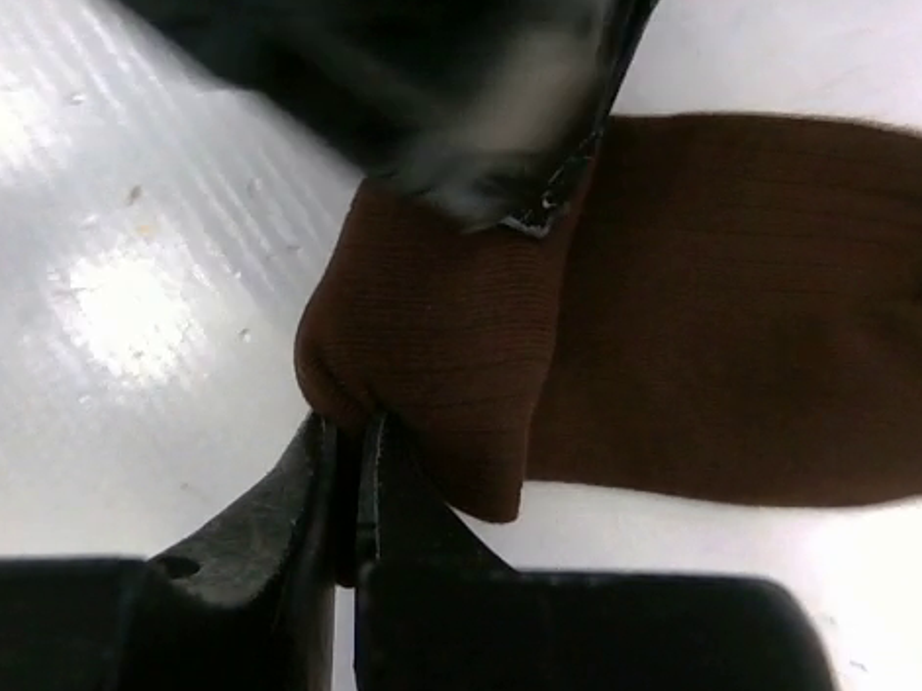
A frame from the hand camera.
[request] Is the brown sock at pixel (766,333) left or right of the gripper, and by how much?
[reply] Right: 8.3 cm
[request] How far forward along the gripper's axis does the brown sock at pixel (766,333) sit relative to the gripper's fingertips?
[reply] 1.9 cm
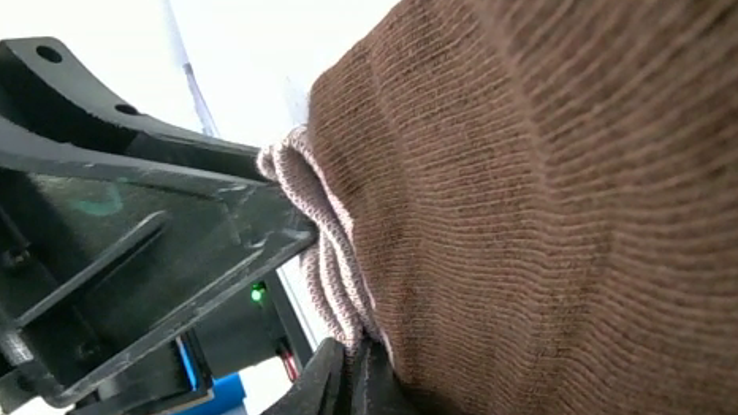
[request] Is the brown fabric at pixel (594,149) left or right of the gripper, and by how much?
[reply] Right: 2.8 cm
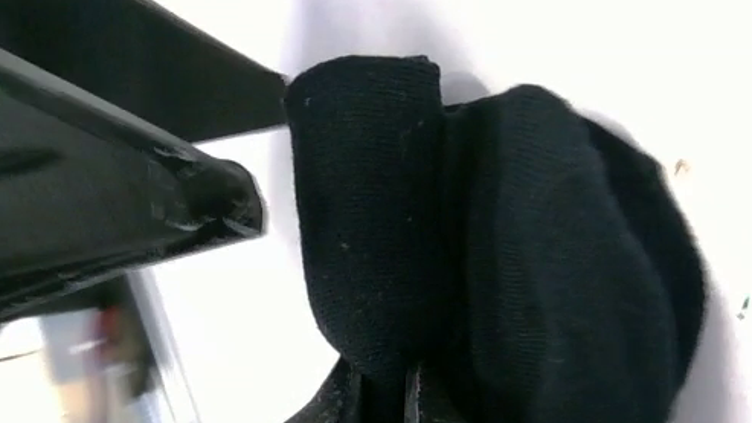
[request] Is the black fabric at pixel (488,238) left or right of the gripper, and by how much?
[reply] Right: 2.1 cm
